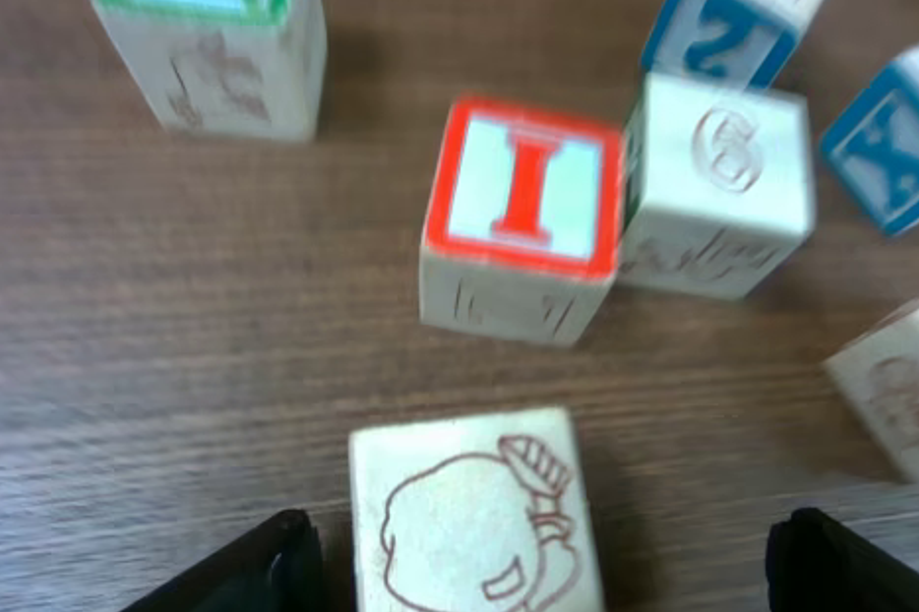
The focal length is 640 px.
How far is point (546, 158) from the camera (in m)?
0.103
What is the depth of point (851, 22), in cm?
17.7
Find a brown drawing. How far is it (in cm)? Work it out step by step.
Pixel: (483, 565)
Edges: (380, 541), (574, 524)
Size in the image = √((574 - 380)² + (541 - 524)²) = 195 px
True size ≈ 2.4 cm
Distance = focal length · true size / size in the image = 640 · 2.4 / 195 = 7.9 cm
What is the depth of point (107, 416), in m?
0.104
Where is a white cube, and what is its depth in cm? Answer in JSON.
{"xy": [719, 195], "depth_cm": 10.8}
